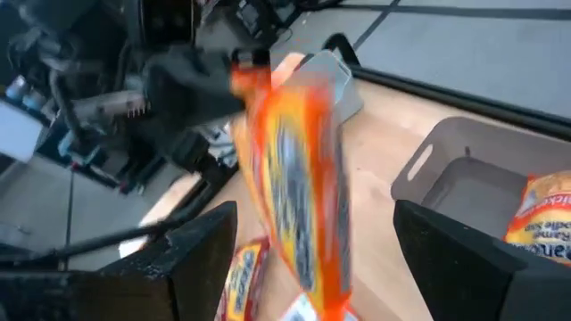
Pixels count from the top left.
Is the orange Maruchan packet @ (540, 226) to be moved right or left in the image to line up with the gripper, which stays still? -> left
Which sideways move, left or right, gets the gripper away from the grey tray @ (465, 182)? -> left
Will the fingertips go beyond the orange Maruchan packet @ (540, 226) if the gripper is pushed forward 10 centimeters? Yes or no? -> no
